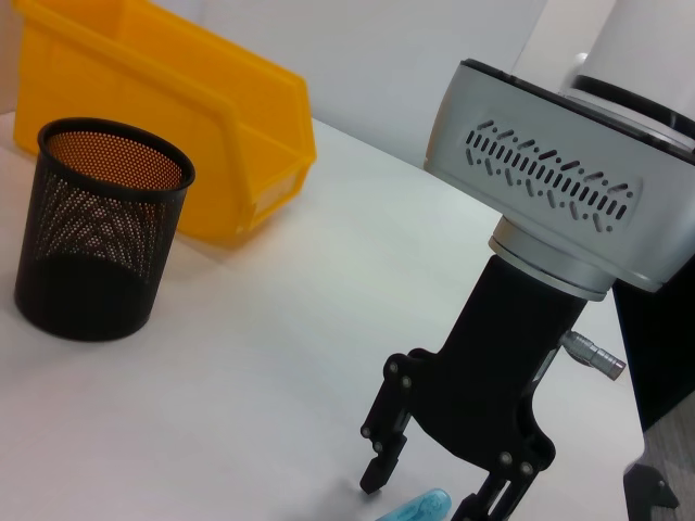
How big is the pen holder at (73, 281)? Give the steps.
Physical size ≈ 12.8 cm
Opposite edges: (88, 340), (121, 124)
Size in the image = √((121 − 88)² + (340 − 124)²) = 219 px
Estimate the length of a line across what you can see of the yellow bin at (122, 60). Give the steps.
Physical size ≈ 23.9 cm
Opposite edges: (23, 46), (302, 184)
Size in the image = √((302 − 23)² + (184 − 46)²) = 311 px
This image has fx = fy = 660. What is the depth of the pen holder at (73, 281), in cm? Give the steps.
Distance from the camera = focal length × physical size ÷ size in the image = 660 × 12.8 ÷ 219 = 38.6 cm
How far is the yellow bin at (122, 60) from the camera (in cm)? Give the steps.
Distance from the camera = focal length × physical size ÷ size in the image = 660 × 23.9 ÷ 311 = 50.7 cm
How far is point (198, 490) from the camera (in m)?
0.328
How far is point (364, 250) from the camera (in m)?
0.614
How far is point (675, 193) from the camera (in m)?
0.223
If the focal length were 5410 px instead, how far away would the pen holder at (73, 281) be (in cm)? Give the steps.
Distance from the camera = focal length × physical size ÷ size in the image = 5410 × 12.8 ÷ 219 = 316.2 cm
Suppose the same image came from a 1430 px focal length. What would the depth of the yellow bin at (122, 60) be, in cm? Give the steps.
Distance from the camera = focal length × physical size ÷ size in the image = 1430 × 23.9 ÷ 311 = 109.9 cm
